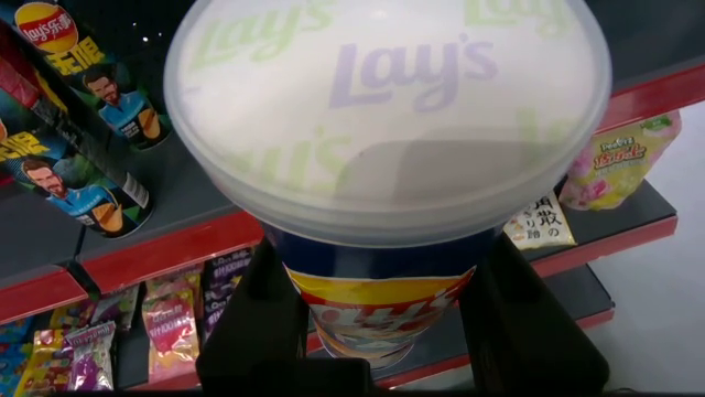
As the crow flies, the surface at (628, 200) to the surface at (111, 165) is eighty-seven centimetres.
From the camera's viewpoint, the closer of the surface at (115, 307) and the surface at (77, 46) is the surface at (77, 46).
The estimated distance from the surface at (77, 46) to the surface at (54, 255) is twenty-two centimetres.
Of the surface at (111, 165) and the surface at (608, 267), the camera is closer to the surface at (111, 165).
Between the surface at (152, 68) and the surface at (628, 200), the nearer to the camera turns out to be the surface at (152, 68).
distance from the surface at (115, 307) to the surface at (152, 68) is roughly fifty-eight centimetres
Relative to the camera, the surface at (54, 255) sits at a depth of thirty-eight centimetres.
